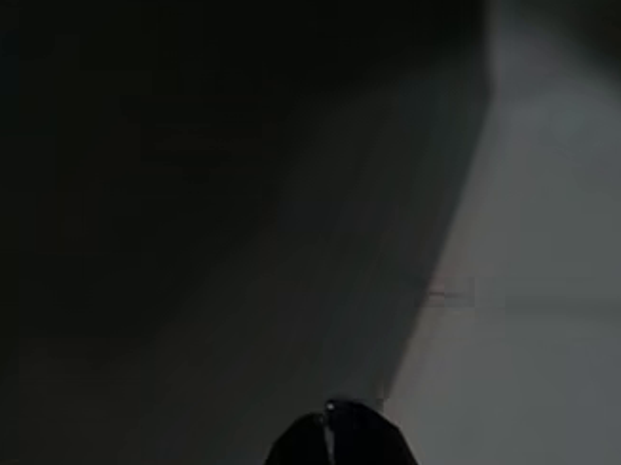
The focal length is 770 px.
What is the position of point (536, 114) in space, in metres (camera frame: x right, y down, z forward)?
(0.293, -0.152, 1.041)

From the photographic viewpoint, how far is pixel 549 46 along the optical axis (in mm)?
975

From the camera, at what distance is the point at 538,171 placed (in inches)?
39.86

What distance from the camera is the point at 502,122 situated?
103.1cm

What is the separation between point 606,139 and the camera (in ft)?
3.326

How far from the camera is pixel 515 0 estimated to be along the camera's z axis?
95.5 centimetres

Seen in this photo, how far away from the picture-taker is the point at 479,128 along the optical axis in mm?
837

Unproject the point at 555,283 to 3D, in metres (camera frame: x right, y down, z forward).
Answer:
(0.293, 0.063, 0.943)

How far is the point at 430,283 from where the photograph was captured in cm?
80.6

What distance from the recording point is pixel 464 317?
3.101 ft

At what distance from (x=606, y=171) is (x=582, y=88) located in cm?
11.8

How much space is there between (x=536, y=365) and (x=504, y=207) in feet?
0.684

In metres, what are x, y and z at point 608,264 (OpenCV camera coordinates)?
(0.355, 0.040, 0.942)

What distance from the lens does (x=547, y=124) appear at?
40.77 inches
